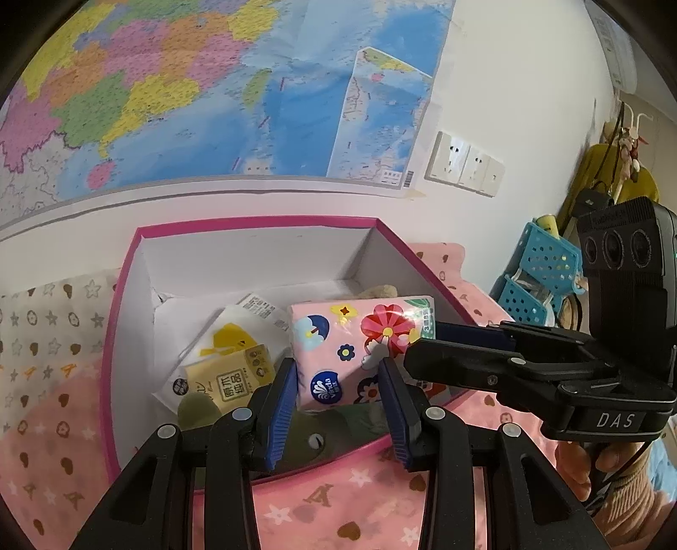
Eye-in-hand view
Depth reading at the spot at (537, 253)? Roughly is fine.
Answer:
68 cm
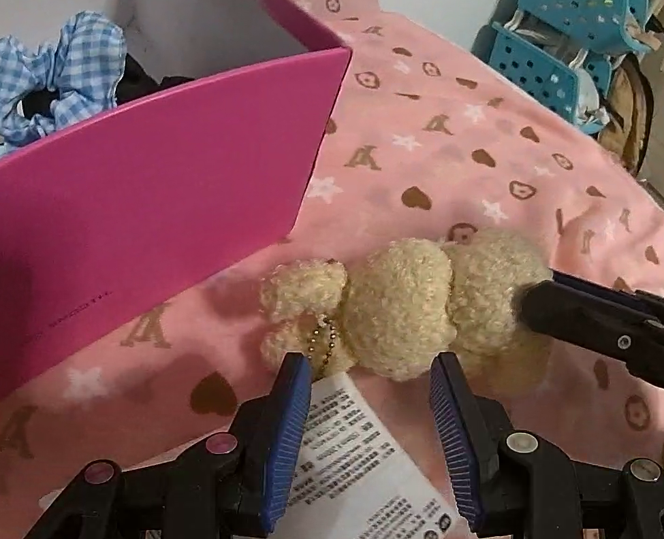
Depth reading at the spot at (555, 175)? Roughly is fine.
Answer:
29 cm
